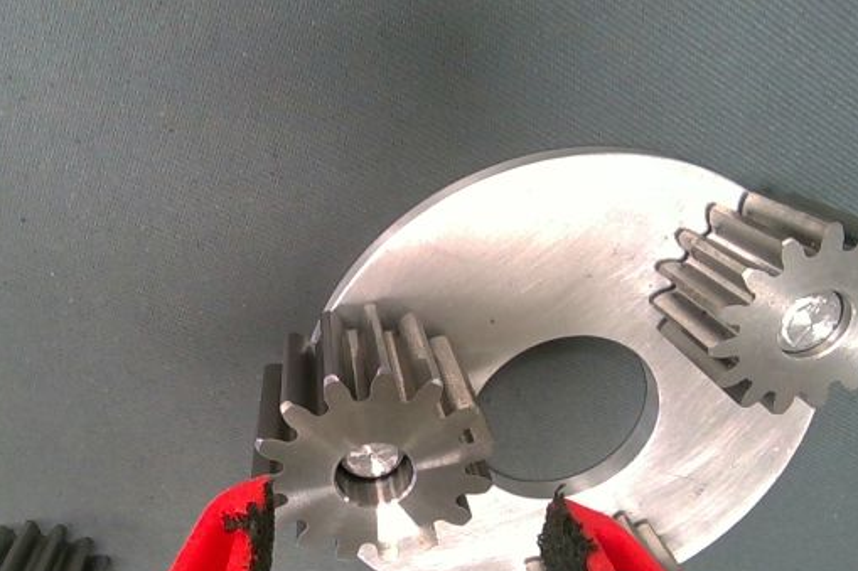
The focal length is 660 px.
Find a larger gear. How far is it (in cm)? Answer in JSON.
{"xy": [373, 426], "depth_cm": 12.8}
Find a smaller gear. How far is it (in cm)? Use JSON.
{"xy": [769, 305], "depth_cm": 12.9}
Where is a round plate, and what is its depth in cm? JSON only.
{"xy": [533, 253], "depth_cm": 14.8}
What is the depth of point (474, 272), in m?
0.149
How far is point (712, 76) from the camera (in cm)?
14.2
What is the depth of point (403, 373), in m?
0.132
